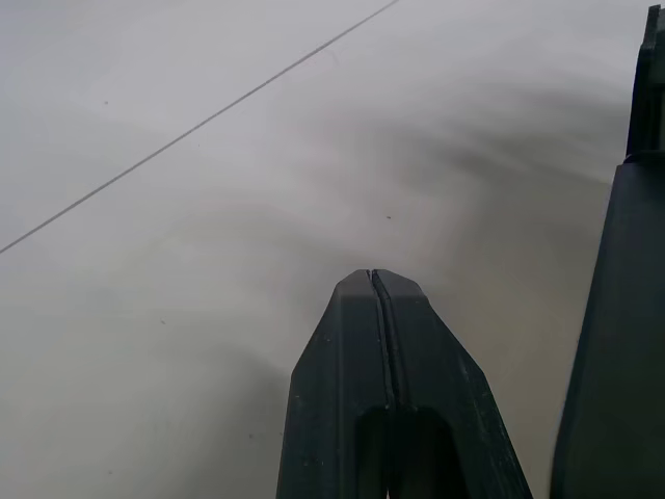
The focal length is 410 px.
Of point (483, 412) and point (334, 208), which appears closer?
point (483, 412)

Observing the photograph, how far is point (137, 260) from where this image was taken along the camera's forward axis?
15.4cm

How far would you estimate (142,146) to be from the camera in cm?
20.3

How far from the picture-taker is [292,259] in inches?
6.02

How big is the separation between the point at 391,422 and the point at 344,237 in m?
0.109

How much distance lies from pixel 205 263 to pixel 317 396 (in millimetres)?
102

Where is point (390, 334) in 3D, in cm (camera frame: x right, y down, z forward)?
(0.9, 1.4, 6.7)

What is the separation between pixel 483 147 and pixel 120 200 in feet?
0.565

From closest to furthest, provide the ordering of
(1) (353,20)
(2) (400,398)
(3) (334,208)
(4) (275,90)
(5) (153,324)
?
(2) (400,398)
(5) (153,324)
(3) (334,208)
(4) (275,90)
(1) (353,20)

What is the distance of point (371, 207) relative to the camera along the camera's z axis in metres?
0.175

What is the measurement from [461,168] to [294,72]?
0.126 m

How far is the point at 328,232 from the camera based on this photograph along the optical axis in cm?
16.4

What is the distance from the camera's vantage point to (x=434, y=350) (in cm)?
6.5

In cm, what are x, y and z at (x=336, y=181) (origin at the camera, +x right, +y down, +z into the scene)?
(0.1, -3.1, 18.4)

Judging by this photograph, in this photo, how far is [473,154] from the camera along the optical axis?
20.0cm

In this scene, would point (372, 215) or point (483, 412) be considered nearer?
point (483, 412)

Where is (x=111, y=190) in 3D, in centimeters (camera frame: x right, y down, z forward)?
(-9.9, -2.7, 18.2)

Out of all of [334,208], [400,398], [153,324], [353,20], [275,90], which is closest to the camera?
[400,398]

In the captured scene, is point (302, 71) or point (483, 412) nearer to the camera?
point (483, 412)

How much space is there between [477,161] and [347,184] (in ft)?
0.214

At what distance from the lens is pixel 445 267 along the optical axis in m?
0.153

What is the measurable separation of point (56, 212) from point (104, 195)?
0.020m

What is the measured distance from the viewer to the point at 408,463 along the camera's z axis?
0.060 meters
